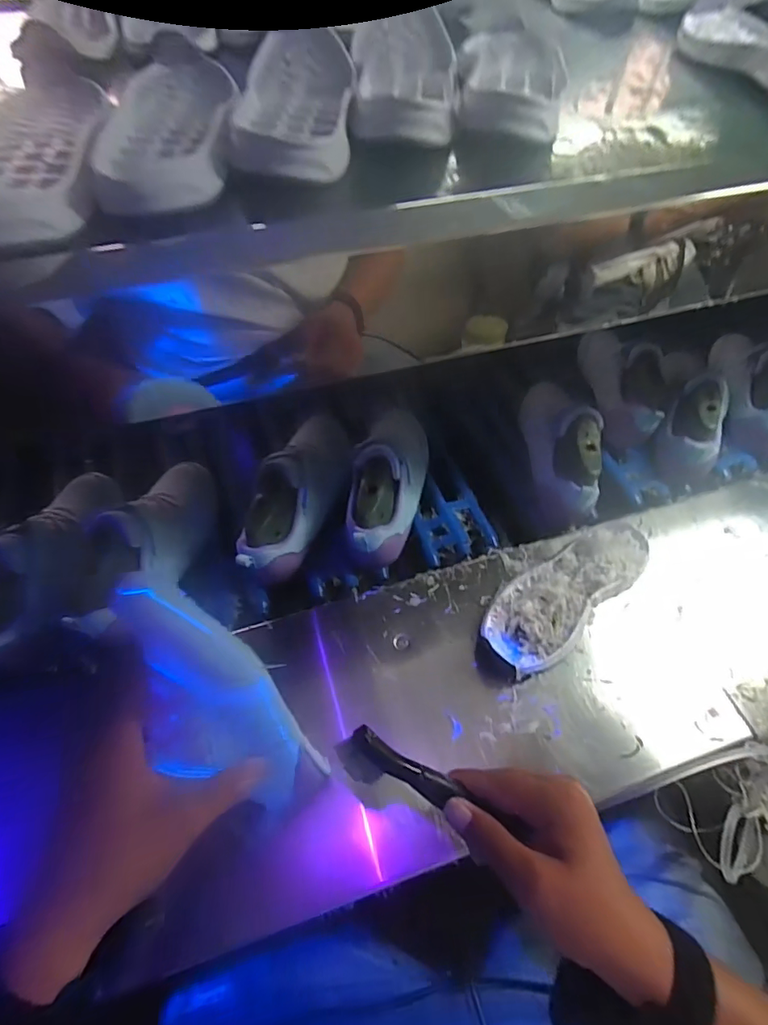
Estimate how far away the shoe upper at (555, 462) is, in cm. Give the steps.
Endpoints: (558, 385), (555, 519)
True size ~ 16.9 cm
Size in the image = sqrt((558 - 555)**2 + (519 - 385)**2) = 134 px
Focal length ~ 490 px
Depth = focal length * true size / size in the image = 490 * 16.9 / 134 = 61.8 cm
